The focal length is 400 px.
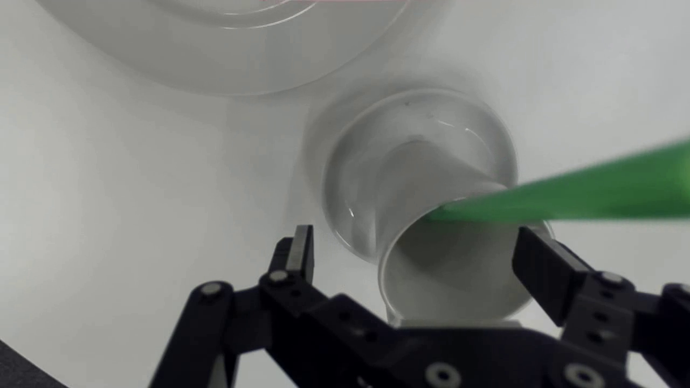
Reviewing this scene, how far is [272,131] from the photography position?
0.944ft

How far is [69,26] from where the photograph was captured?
23.8 cm

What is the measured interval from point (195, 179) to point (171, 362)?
0.764ft

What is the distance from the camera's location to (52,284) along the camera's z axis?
0.332 m

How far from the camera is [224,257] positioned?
13.03 inches

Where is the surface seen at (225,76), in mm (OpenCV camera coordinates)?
(-78, -77, 255)

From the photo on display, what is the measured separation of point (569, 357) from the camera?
0.080m

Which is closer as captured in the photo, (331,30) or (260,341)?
(260,341)

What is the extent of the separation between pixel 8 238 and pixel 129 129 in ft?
0.461

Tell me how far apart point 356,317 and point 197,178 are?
24.0 centimetres

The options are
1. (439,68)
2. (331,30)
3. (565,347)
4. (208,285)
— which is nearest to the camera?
(565,347)

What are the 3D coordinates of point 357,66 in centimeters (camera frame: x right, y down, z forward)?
(0.8, -8.9, 27.1)

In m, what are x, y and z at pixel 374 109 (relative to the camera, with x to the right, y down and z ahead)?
(0.020, -0.062, 0.284)

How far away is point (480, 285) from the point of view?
22.3 cm

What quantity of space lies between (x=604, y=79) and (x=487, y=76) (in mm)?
86

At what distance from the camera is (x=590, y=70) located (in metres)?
0.282

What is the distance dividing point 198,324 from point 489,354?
0.069 metres

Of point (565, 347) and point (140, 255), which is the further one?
point (140, 255)

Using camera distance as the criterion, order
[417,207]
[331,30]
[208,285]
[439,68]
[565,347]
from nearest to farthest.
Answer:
1. [565,347]
2. [208,285]
3. [417,207]
4. [331,30]
5. [439,68]

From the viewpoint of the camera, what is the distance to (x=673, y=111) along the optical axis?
298 millimetres

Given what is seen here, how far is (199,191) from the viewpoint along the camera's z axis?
0.997ft

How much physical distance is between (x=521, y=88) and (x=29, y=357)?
481 mm
